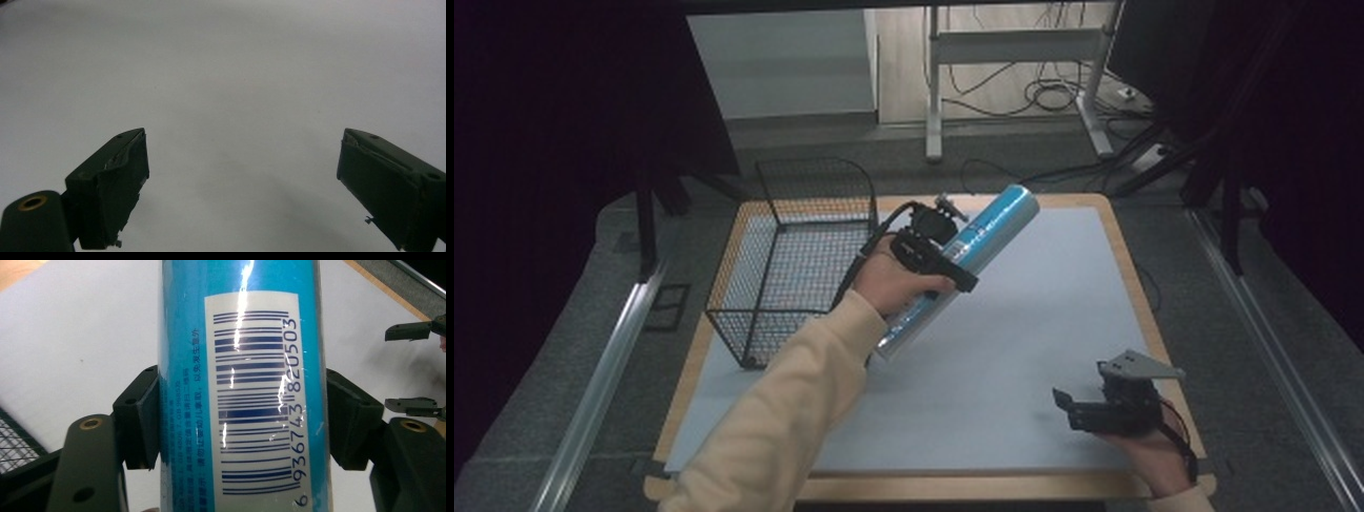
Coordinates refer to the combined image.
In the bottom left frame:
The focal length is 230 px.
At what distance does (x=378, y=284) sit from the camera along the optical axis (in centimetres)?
34.6

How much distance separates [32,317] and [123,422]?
0.28 meters

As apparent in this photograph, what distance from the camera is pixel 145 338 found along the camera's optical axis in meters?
0.27

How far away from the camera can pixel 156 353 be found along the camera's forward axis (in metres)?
0.27

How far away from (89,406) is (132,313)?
12.0cm

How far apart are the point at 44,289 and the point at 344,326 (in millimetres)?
386

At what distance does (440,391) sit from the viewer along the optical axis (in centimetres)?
30.6

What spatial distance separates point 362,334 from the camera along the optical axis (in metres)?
0.31

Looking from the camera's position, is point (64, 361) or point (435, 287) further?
point (435, 287)

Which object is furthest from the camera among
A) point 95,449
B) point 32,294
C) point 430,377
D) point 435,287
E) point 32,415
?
point 435,287

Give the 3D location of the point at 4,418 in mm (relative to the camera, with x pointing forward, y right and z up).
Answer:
(231, -222, -32)

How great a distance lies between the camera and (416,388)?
0.992 feet

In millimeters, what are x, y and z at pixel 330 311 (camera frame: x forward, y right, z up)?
(316, 150, 105)

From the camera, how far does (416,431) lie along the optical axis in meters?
0.07

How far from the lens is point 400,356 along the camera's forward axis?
312mm

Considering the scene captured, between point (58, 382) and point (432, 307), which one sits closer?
point (58, 382)

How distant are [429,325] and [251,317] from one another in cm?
28.9
